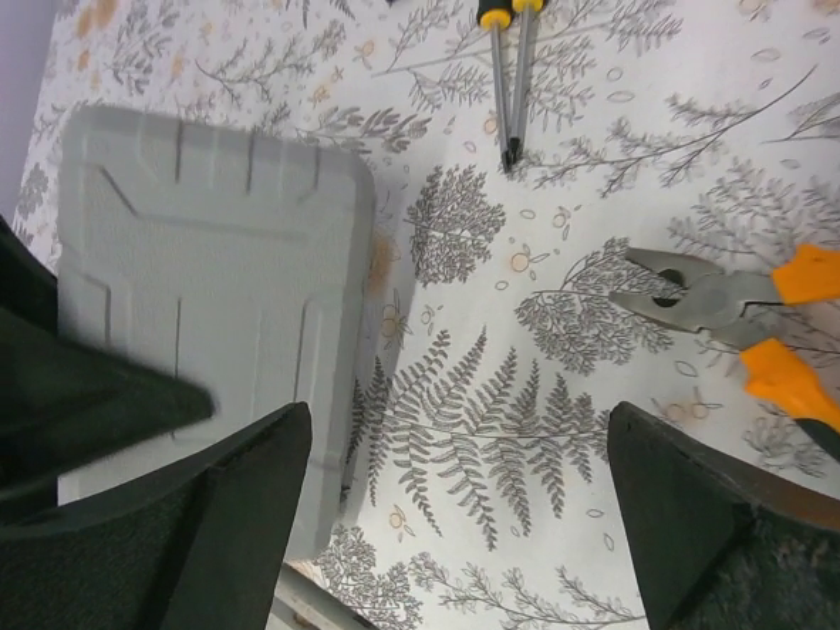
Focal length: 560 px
Question: left/right distance from the fingertips to the pliers
Reply in plain English.
Answer: About 0.117 m to the right, I think.

Question: What is the fingertip distance to the grey case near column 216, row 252? Reply in plain English.
Answer: The gap is 0.134 m.

Question: Along the viewing direction, how far away is the pliers? Reply in plain English.
Answer: Around 0.178 m.

